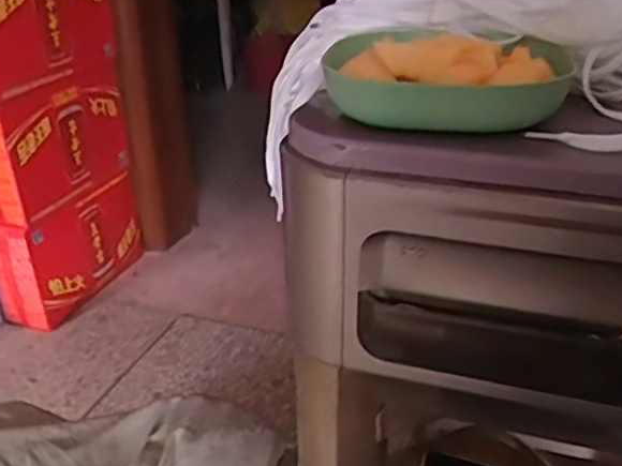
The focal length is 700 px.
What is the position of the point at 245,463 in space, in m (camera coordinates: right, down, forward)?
(-0.076, 0.266, 0.791)

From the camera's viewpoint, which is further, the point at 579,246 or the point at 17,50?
the point at 17,50

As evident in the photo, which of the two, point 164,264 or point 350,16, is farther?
point 164,264

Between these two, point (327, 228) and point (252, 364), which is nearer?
point (327, 228)

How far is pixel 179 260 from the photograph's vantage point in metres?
2.015

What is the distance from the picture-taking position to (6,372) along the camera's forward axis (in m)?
1.513

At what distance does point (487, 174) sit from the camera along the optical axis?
35.9 centimetres

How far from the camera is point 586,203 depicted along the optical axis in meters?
0.341

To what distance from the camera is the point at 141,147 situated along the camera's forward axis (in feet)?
6.234

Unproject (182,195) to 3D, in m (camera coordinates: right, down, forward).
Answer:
(-0.388, -0.113, 2.122)

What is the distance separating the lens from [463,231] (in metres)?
0.372

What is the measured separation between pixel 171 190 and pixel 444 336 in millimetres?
1743

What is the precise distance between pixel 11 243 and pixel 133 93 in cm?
51.1

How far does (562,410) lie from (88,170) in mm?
1531

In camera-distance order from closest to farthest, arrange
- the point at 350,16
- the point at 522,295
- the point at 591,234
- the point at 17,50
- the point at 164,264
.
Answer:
the point at 591,234 → the point at 522,295 → the point at 350,16 → the point at 17,50 → the point at 164,264

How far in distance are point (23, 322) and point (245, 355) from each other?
551 millimetres

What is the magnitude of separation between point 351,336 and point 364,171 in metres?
0.108

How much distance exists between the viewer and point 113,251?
1853 mm

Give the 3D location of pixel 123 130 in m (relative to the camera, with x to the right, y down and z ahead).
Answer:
(-0.486, -0.267, 1.831)

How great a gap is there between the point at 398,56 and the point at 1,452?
0.772 m

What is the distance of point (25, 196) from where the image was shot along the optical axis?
152.4 centimetres

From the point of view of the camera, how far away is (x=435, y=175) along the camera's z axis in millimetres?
369

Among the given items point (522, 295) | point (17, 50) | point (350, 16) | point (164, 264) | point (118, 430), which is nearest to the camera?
point (522, 295)
